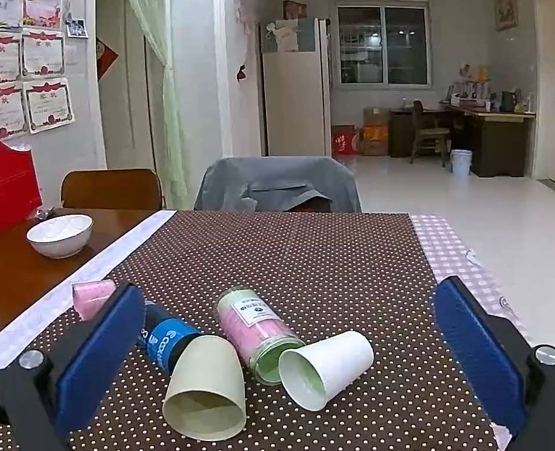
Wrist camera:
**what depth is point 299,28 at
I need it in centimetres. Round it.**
355 centimetres

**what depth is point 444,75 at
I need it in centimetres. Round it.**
449 centimetres

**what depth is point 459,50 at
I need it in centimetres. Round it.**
429 centimetres

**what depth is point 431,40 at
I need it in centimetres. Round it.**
434 centimetres

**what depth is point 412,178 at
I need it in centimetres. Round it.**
365 centimetres

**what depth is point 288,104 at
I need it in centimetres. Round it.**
389 centimetres

